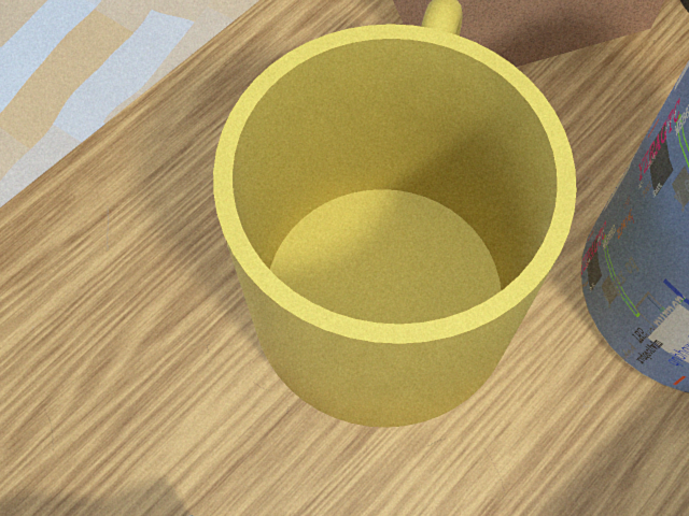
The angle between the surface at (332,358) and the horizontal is 89 deg.
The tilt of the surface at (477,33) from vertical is 0 deg.
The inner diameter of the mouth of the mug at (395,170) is 7.7 cm.
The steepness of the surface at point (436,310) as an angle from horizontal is 0 deg.
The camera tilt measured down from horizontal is 66 deg.
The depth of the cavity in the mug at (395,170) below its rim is 8.0 cm.
